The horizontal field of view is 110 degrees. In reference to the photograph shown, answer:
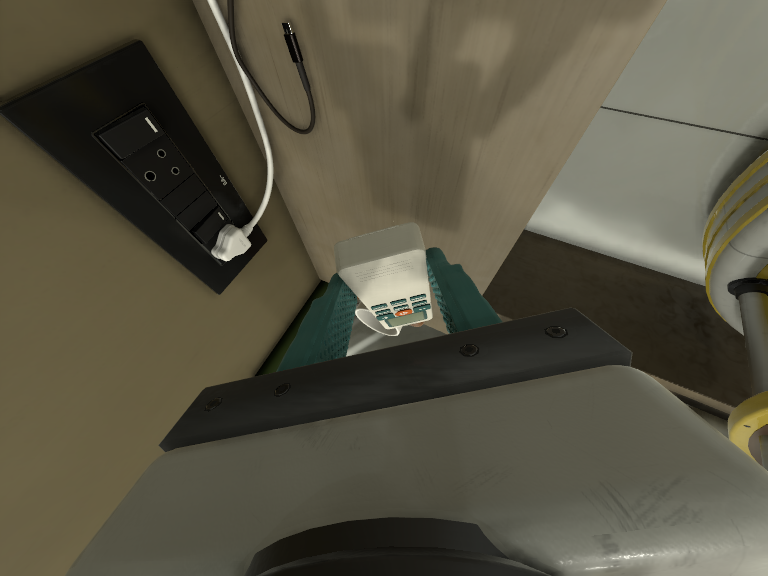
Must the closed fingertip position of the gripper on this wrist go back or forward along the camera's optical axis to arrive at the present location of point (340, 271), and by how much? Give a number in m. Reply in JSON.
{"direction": "back", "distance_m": 0.035}

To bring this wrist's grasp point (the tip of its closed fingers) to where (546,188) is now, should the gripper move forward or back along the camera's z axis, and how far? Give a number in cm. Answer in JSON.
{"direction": "forward", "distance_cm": 4.9}

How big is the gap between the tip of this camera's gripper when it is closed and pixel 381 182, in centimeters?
17.3

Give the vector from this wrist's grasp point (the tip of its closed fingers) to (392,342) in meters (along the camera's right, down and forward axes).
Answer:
(0.018, 0.143, 0.481)

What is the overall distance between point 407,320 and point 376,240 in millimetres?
133

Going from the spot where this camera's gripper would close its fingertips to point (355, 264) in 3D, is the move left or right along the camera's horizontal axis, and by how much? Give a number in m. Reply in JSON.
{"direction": "left", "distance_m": 0.019}

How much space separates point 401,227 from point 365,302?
0.072 metres

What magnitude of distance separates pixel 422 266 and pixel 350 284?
1.80 inches

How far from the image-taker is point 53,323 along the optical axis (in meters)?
0.239

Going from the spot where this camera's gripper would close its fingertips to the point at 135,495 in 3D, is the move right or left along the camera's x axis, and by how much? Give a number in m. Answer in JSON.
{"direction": "left", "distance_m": 0.054}

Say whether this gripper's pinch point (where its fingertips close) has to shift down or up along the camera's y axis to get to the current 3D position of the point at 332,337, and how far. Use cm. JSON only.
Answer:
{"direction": "down", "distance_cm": 3.1}

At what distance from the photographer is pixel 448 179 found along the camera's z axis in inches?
10.67

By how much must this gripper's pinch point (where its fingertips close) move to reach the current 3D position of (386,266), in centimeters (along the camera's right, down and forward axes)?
(-0.2, -0.4, -3.1)

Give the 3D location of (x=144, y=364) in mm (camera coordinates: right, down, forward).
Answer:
(-296, 94, 332)

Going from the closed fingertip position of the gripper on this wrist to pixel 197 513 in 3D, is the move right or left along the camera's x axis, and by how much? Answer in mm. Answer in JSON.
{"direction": "left", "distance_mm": 37}

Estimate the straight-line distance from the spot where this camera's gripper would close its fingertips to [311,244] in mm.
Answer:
381

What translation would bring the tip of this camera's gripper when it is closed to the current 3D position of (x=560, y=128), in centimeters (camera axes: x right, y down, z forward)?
(12.4, -10.7, 0.9)

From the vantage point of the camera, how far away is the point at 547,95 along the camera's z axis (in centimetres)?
18.3

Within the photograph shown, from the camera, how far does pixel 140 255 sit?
282 millimetres

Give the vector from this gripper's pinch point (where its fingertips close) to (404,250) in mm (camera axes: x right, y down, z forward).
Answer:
(8, -12, -40)
